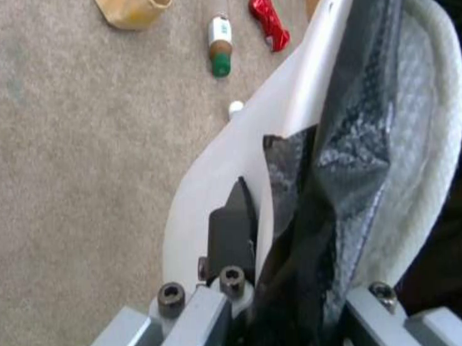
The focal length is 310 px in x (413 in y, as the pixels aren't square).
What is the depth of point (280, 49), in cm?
82.2
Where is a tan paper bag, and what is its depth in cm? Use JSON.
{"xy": [129, 1], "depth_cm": 50.6}
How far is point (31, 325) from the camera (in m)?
0.35
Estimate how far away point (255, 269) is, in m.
0.10
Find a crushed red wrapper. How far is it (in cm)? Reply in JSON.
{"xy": [269, 19], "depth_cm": 78.8}
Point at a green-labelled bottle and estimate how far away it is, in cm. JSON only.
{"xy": [220, 44], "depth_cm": 63.4}
